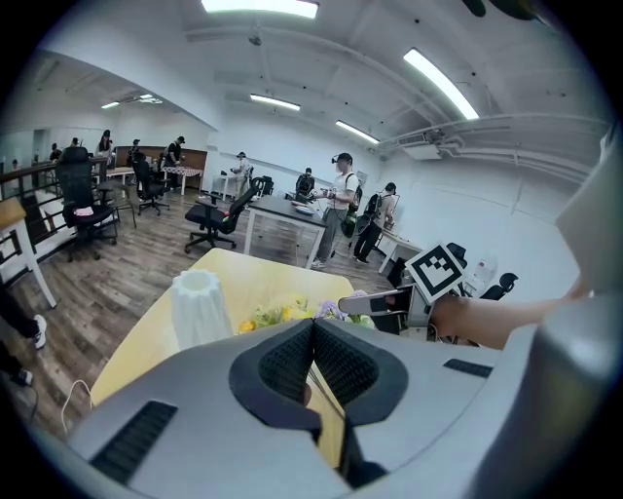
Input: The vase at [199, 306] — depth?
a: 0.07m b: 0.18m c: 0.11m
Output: c
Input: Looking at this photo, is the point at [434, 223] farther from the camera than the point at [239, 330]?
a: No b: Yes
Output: b
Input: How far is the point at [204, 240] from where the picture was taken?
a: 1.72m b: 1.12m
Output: a
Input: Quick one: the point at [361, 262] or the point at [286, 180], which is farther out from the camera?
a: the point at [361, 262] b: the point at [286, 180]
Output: b
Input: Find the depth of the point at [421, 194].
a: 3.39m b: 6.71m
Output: a
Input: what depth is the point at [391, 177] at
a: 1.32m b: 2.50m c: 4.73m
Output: c
